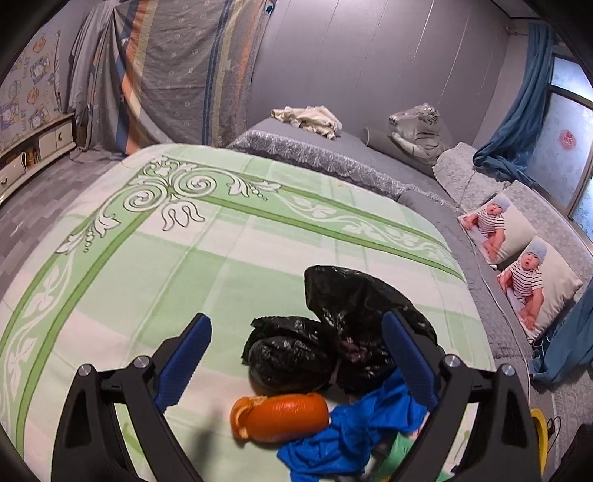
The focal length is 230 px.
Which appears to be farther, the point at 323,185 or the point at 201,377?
the point at 323,185

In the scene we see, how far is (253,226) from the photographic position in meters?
0.294

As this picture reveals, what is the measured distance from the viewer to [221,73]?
115.2 centimetres

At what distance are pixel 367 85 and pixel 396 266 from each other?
1.950 metres

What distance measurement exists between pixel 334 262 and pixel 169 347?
0.237 metres

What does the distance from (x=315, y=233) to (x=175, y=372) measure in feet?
0.894

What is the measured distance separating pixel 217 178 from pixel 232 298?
0.227 metres

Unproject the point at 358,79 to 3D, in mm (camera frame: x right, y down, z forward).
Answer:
(533, -1481, 1493)

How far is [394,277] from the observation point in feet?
0.979

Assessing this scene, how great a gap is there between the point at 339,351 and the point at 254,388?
7.5 cm

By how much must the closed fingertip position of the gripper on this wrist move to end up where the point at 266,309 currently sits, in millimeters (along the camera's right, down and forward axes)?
(-29, 20, 84)

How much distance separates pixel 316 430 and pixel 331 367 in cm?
4.9

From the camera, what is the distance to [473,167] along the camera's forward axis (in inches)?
50.12

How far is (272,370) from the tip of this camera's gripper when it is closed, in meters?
0.051

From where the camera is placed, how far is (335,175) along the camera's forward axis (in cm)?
115.3

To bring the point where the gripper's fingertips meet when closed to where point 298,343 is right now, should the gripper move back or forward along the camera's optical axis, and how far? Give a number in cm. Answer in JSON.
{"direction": "forward", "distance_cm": 2.2}

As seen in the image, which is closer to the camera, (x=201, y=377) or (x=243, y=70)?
(x=201, y=377)

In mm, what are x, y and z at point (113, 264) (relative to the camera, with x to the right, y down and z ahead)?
(-199, 14, 189)

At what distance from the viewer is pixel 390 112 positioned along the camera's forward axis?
164.4 centimetres

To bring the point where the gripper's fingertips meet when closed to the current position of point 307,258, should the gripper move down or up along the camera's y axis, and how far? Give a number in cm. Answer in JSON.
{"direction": "up", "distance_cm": 2.8}

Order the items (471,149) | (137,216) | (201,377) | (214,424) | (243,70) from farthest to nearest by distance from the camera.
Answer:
(471,149), (243,70), (137,216), (201,377), (214,424)

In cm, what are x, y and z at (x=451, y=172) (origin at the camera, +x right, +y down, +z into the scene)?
(127.7, -66.0, 147.7)

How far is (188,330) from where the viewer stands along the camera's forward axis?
0.089 metres

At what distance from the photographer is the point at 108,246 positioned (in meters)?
0.200

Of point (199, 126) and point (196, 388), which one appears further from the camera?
point (199, 126)

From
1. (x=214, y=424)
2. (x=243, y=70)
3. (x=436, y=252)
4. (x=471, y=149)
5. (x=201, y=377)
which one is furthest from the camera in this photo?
(x=471, y=149)

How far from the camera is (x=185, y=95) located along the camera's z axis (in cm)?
123.8
